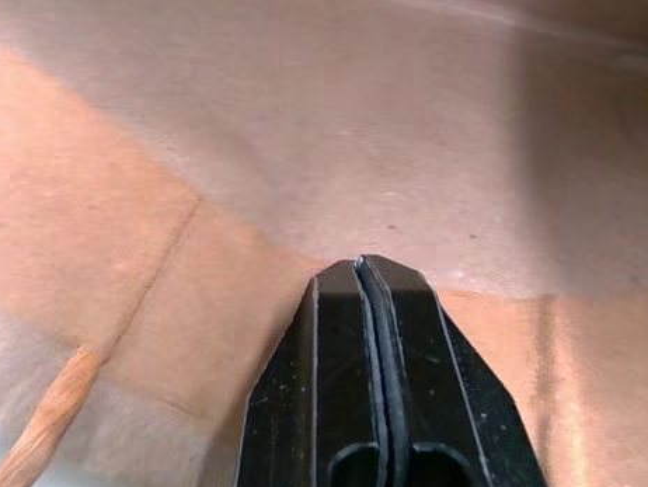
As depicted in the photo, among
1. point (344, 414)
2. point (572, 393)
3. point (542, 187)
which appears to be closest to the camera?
point (344, 414)

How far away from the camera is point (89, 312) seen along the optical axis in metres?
0.091

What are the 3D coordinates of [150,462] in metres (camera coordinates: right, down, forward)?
(-0.026, 0.033, 0.080)

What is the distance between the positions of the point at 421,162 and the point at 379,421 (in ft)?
0.264

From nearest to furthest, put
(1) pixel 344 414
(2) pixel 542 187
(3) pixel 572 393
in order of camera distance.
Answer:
(1) pixel 344 414, (3) pixel 572 393, (2) pixel 542 187

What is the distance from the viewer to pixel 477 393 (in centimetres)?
6.4

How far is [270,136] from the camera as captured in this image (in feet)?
0.418

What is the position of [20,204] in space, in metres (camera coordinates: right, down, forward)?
(-0.057, -0.007, 0.103)

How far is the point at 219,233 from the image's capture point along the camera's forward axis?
0.353 ft

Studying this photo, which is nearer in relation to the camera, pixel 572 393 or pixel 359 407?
pixel 359 407

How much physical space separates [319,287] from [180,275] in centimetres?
3.3

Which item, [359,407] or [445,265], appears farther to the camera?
[445,265]

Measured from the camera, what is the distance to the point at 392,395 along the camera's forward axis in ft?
0.204

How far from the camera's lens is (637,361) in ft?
0.318

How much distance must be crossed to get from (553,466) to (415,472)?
3.8 centimetres

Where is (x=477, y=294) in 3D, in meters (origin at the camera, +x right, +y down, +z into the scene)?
(0.029, 0.010, 0.106)

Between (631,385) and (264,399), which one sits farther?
(631,385)

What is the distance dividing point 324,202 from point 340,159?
0.014 meters

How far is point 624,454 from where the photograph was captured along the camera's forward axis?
8.5 centimetres

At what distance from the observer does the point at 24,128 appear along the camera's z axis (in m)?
0.113

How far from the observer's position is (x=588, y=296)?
0.350 feet

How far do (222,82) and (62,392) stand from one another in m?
0.083
